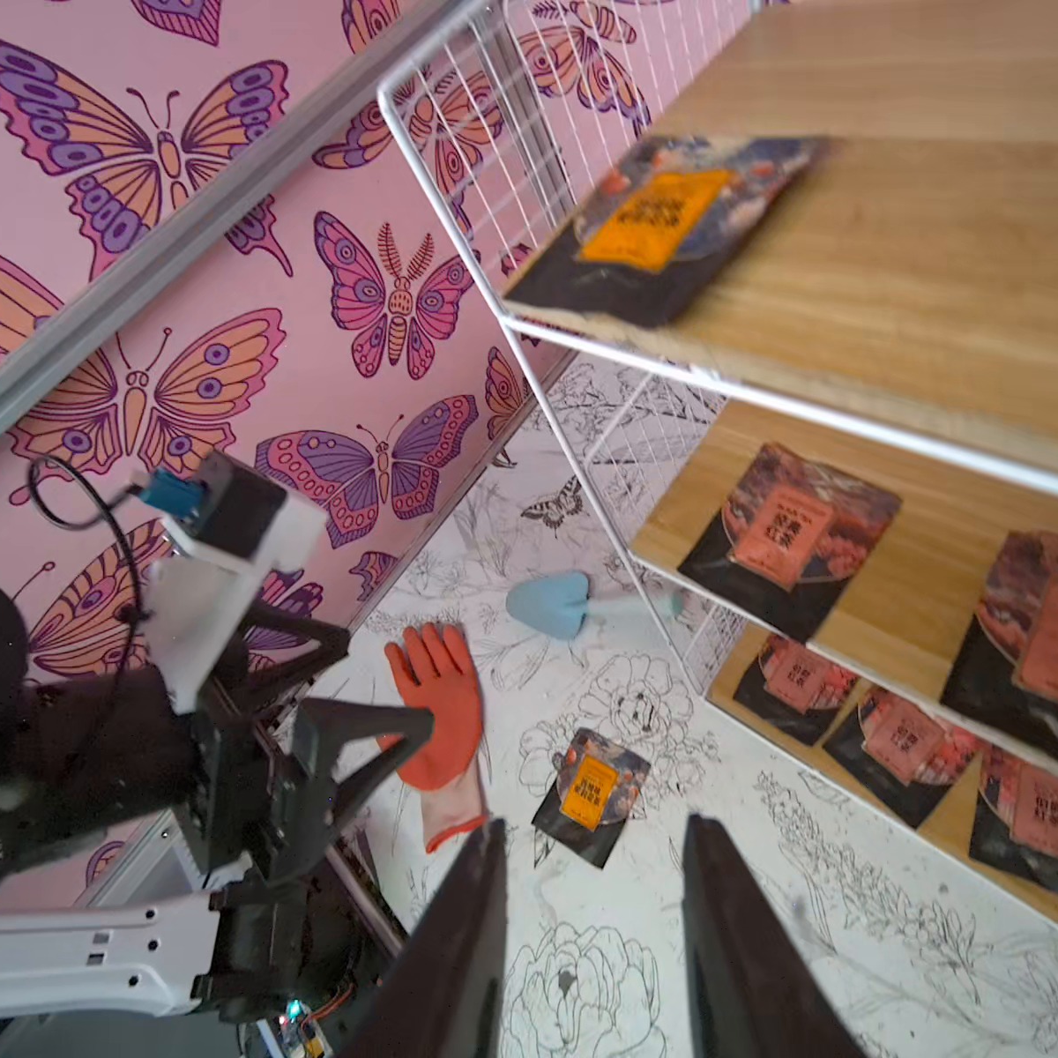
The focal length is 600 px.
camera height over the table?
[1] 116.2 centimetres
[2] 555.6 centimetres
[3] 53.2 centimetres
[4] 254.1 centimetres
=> 3
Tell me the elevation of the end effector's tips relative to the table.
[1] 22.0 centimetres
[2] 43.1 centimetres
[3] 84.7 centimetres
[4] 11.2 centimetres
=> 2
